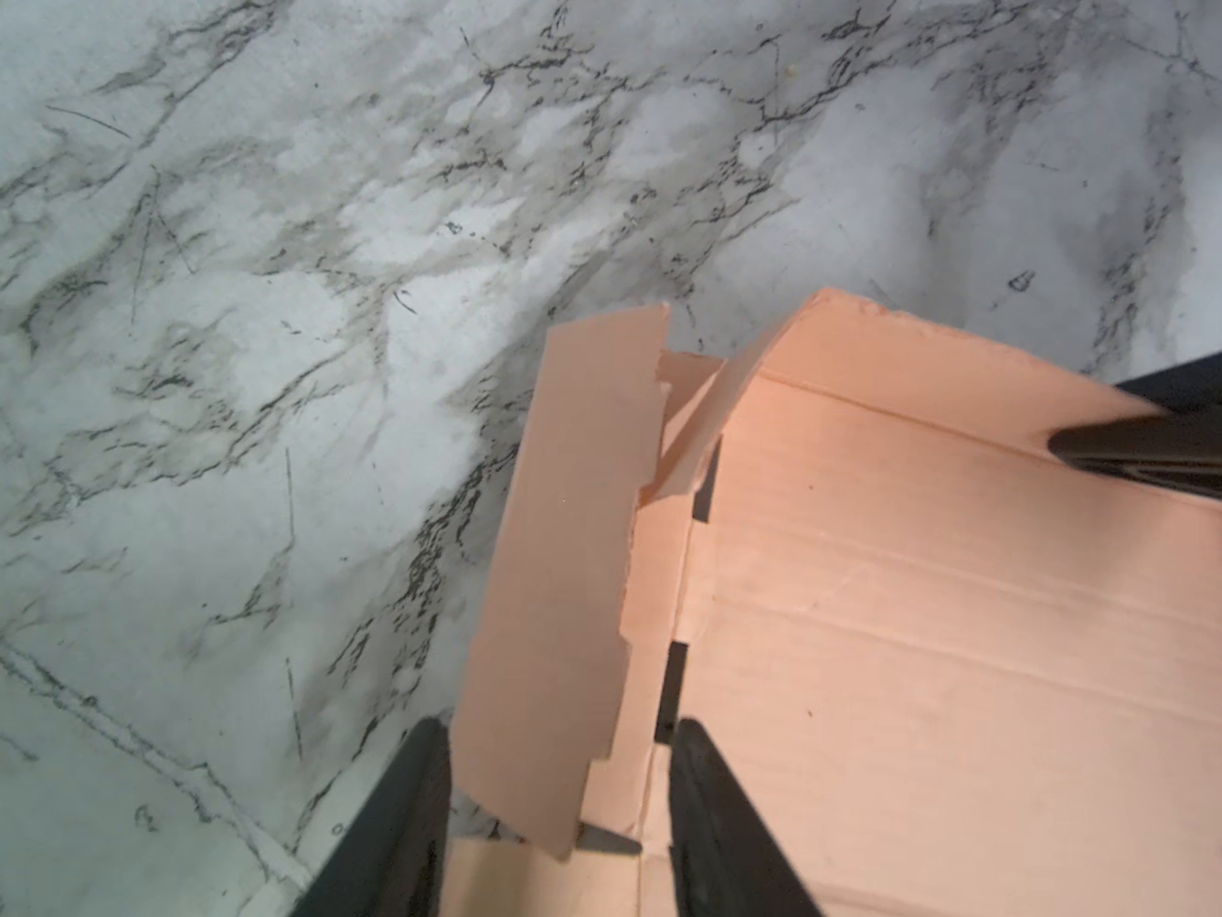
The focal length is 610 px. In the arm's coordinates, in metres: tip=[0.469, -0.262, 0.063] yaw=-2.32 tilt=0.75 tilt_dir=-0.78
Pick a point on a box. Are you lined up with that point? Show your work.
Box: at (994, 682)
Where the gripper would land if lowered vertically: (543, 701)
Error right in the picture: about 0.106 m
Error up in the picture: about 0.004 m
Picture right, in the arm's axes = (cos(yaw), sin(yaw)) = (cos(-2.32), sin(-2.32)) = (-0.681, -0.732)
Picture up, in the arm's axes = (-sin(yaw), cos(yaw)) = (0.732, -0.681)
Move = error right * picture right + error up * picture up = 0.106 * (-0.681, -0.732) + 0.004 * (0.732, -0.681) = (-0.069, -0.080) m
New position = tip + move = (0.469, -0.262) + (-0.069, -0.080) = (0.400, -0.342) m
Length of the move = sqrt((-0.069)^2 + (-0.080)^2) = 0.106 m
Lined up (within 0.02 m)? 0.106 >= 0.02, so no
